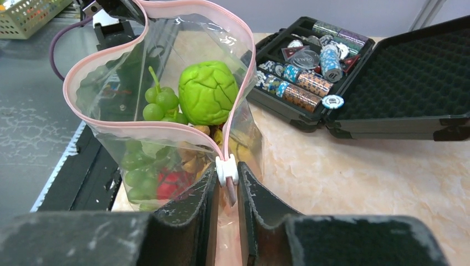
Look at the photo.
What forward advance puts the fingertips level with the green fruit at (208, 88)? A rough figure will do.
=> Around 3 in.
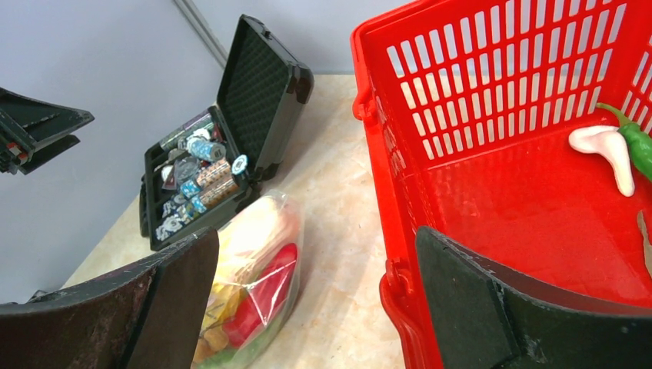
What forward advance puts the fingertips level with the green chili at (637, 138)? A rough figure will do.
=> Around 8 in.
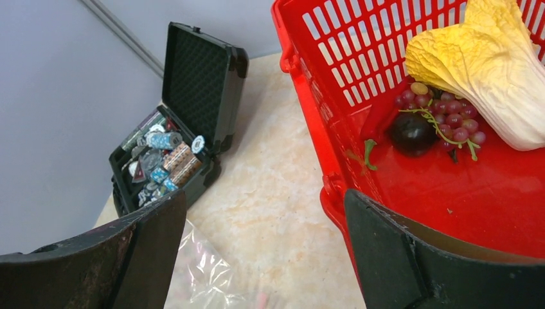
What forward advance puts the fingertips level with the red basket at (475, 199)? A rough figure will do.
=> Around 4 in.
